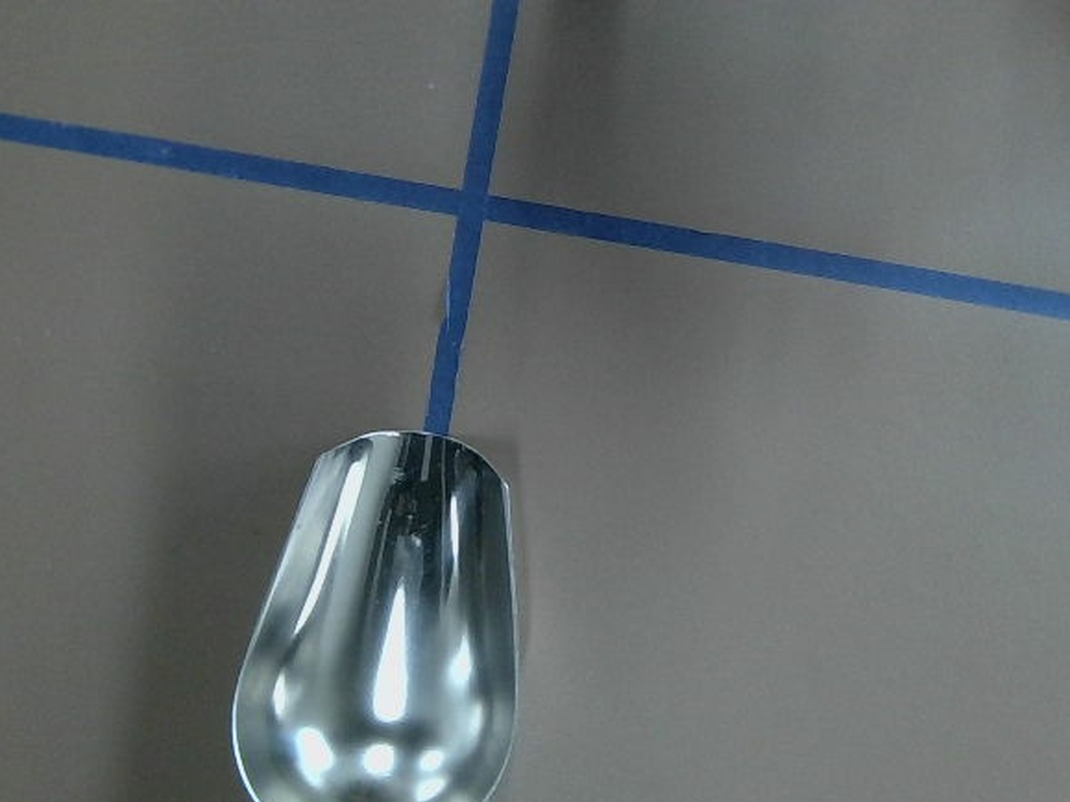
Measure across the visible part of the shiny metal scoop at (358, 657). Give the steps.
Physical span ≈ 9.6 cm
Endpoints: (244, 657), (516, 657)
Span in pixels = 516 − 244 = 272 px
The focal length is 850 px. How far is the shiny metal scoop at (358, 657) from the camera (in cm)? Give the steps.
Depth = focal length × physical span / span in pixels = 850 × 9.6 / 272 = 30.0 cm
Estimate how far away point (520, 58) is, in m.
0.326
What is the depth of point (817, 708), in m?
0.339
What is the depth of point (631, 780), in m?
0.338
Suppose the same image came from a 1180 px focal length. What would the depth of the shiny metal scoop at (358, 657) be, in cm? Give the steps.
Depth = focal length × physical span / span in pixels = 1180 × 9.6 / 272 = 41.6 cm
